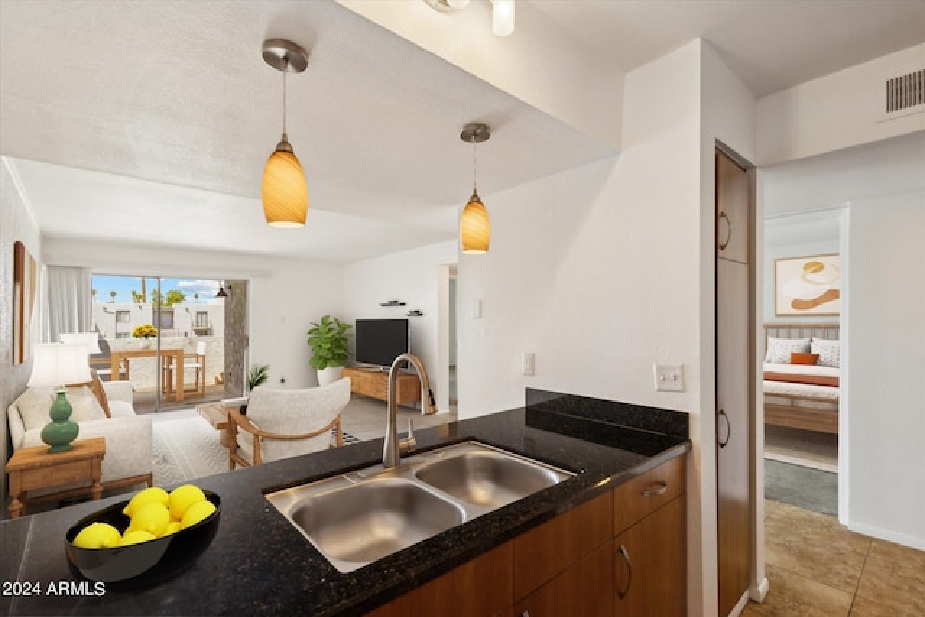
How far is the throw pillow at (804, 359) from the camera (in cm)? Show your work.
Opposite edges: (789, 357), (819, 358)
True size ≈ 37.2 cm
Size in pixels = √((819 - 789)² + (358 - 357)²) = 30 px
Focal length ≈ 420 px
Depth = focal length · true size / size in pixels = 420 · 37.2 / 30 = 520.8 cm
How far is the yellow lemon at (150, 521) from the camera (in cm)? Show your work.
Opposite edges: (129, 520), (170, 520)
True size ≈ 8.3 cm
Size in pixels = 170 - 129 = 41 px
Depth = focal length · true size / size in pixels = 420 · 8.3 / 41 = 85.0 cm
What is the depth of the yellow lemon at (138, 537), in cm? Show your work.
Opposite edges: (120, 541), (157, 536)
True size ≈ 7.2 cm
Size in pixels = √((157 - 120)² + (541 - 536)²) = 37 px
Depth = focal length · true size / size in pixels = 420 · 7.2 / 37 = 81.7 cm
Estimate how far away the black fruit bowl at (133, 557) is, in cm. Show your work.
Opposite edges: (64, 550), (217, 529)
True size ≈ 28.6 cm
Size in pixels = √((217 - 64)² + (550 - 529)²) = 154 px
Depth = focal length · true size / size in pixels = 420 · 28.6 / 154 = 78.0 cm
